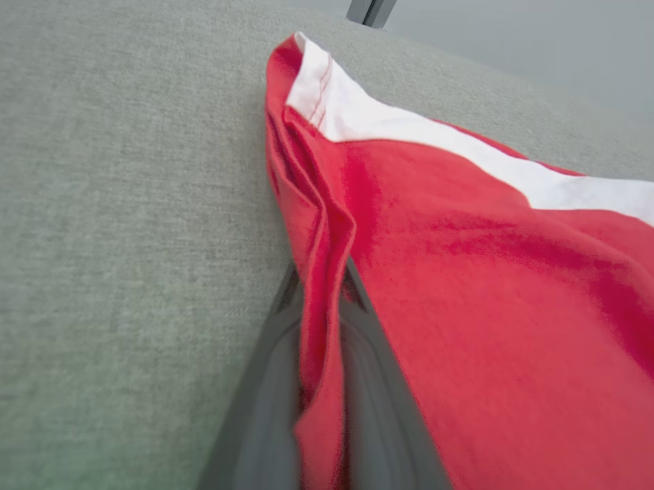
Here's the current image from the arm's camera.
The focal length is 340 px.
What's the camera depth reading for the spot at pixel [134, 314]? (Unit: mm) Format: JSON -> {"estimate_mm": 85}
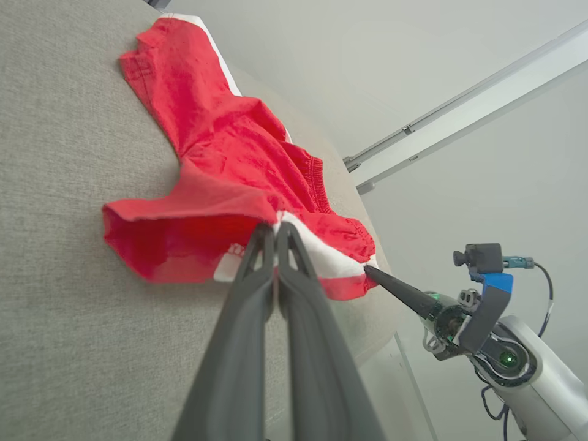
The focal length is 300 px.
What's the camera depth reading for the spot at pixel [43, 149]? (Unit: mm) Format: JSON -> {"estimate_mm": 171}
